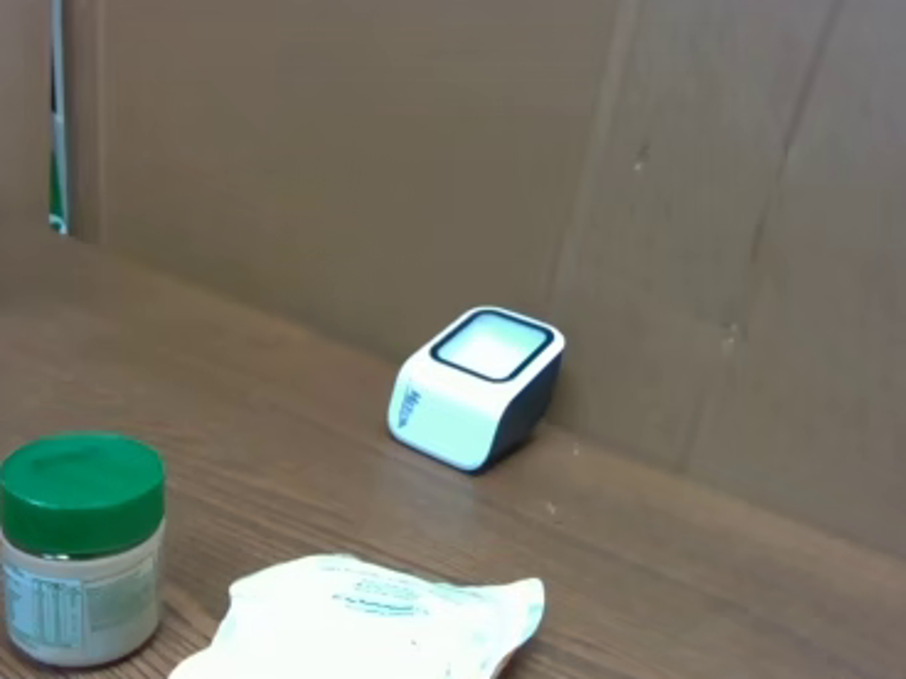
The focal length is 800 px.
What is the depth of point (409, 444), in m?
0.59
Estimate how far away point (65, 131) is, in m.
1.03
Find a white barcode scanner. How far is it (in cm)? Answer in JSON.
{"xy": [473, 382], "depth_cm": 57.0}
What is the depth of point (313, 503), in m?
0.51
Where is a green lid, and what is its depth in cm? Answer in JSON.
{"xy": [80, 478], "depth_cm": 32.8}
